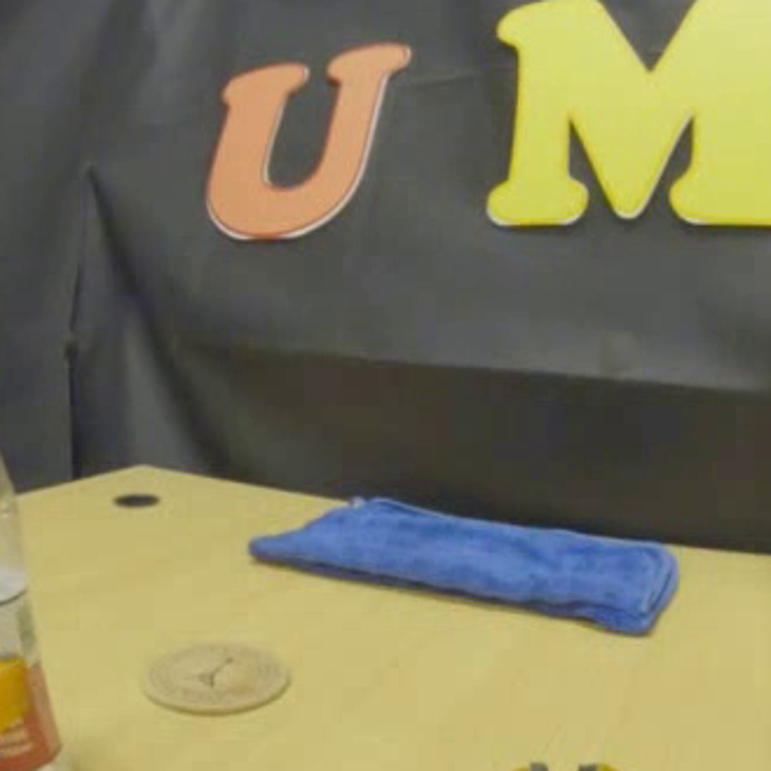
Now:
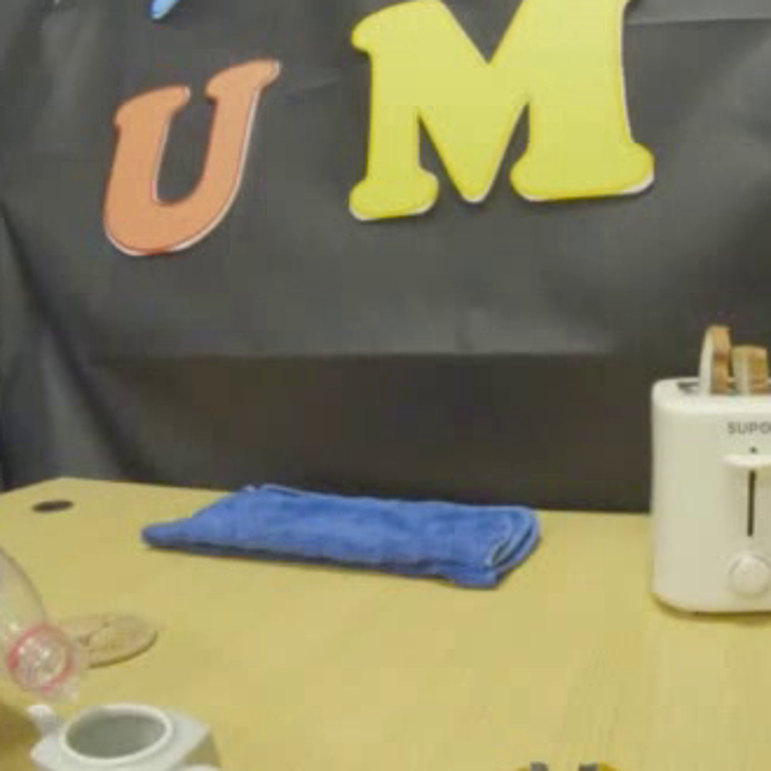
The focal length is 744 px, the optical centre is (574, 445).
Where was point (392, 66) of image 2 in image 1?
[542, 65]
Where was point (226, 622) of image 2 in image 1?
[362, 660]
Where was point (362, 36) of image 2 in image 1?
[508, 29]
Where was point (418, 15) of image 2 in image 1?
[572, 13]
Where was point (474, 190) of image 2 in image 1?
[628, 206]
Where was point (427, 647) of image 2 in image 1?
[595, 703]
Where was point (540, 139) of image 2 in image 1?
[703, 158]
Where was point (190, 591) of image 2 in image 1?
[313, 619]
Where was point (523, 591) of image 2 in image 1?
[674, 640]
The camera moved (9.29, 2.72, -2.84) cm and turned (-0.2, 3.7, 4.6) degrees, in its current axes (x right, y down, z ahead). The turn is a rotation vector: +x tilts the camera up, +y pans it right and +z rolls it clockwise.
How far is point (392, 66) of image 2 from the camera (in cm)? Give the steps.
Same point in image 1: (542, 65)
Lens distortion: too large to triangulate
Depth by eye ≈ 75.9 cm
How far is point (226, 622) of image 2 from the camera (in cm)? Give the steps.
Same point in image 1: (362, 660)
Lens distortion: too large to triangulate
Depth by eye ≈ 47.3 cm
